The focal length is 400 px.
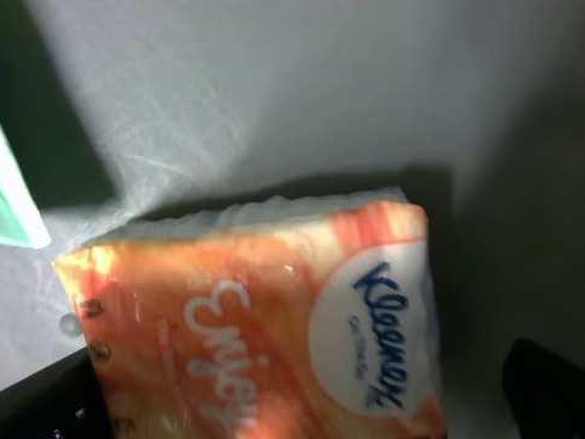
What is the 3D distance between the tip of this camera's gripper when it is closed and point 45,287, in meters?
0.070

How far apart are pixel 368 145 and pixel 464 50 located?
2.8 cm

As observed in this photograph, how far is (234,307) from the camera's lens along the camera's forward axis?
7.5 centimetres

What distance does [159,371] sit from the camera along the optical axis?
7.9 cm

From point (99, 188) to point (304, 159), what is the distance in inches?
1.93

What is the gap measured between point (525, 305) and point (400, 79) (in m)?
0.064

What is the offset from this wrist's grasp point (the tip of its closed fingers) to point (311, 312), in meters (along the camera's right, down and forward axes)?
(0.000, -0.016, -0.022)

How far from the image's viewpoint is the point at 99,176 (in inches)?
3.74

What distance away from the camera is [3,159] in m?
0.081

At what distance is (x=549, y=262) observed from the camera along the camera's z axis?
9.3cm

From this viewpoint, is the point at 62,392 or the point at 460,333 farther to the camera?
the point at 460,333

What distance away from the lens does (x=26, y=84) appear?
3.55 inches

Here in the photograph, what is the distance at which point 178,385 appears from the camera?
0.079 metres

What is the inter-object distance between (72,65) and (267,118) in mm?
44

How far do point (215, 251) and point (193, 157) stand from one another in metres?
0.029

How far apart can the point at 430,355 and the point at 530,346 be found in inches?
1.07

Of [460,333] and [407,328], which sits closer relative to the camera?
[407,328]

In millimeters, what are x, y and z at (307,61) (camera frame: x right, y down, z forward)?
(3, -34, 85)

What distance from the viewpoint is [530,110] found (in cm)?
8.4

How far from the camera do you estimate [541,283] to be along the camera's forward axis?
0.311 feet

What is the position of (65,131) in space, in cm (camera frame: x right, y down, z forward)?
(-5.2, -2.0, 9.2)

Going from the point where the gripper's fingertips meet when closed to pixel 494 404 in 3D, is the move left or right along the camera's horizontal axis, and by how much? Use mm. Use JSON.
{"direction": "right", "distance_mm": 51}

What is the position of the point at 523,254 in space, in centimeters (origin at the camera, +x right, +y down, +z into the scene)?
(5.6, 0.8, 9.3)
